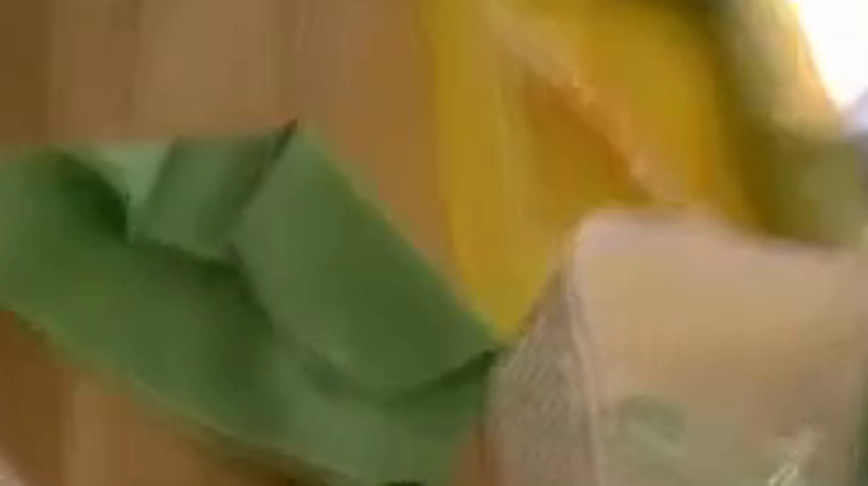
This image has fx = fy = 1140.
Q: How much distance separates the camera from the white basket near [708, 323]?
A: Maybe 44.0 centimeters.
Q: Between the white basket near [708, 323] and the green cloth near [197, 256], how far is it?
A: ~18.9 centimeters
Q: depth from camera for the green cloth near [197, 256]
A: Close to 38.8 centimeters.
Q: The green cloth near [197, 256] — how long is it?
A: I'd guess 17.7 centimeters.
